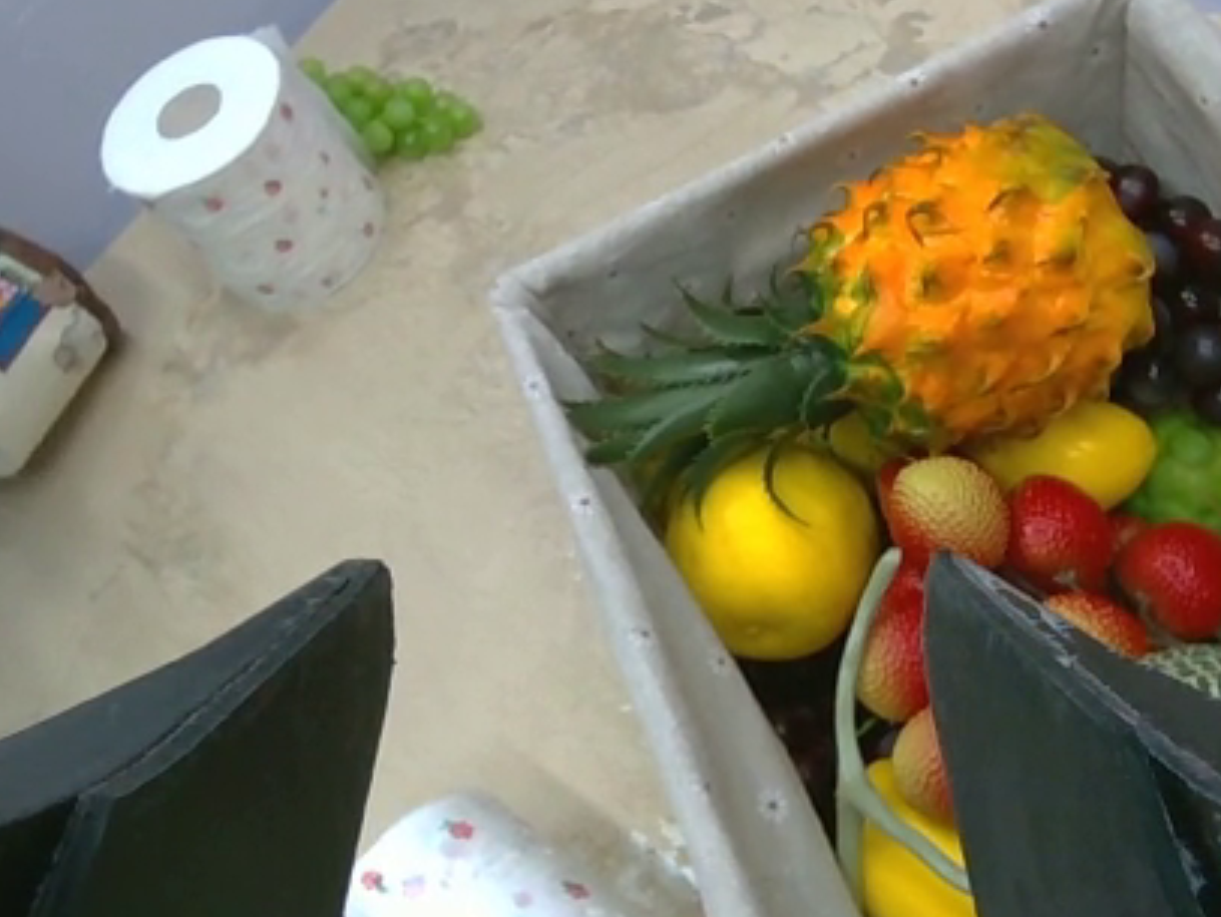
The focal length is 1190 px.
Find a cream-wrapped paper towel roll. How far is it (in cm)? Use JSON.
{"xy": [224, 136], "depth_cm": 60.0}
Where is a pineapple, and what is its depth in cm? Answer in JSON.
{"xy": [963, 299], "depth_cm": 34.5}
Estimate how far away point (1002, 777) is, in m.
0.113
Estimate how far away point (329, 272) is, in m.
0.675
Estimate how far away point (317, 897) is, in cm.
11.8
